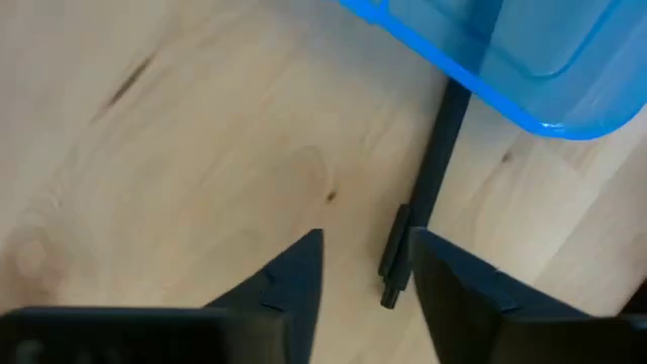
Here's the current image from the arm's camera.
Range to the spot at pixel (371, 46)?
0.132 m.
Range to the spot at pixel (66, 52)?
0.121 m.
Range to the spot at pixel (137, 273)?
0.132 m.
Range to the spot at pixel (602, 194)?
0.151 m.
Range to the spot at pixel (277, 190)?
0.135 m.
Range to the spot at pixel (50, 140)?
0.123 m.
